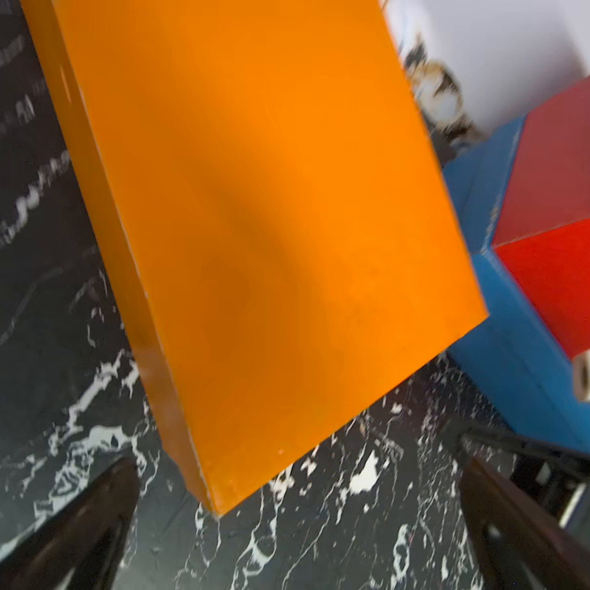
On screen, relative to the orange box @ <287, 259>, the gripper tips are lower.
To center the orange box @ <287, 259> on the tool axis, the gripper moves 0.3 in left and 0.8 in up.
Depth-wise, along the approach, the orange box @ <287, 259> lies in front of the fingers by 4.1 in.
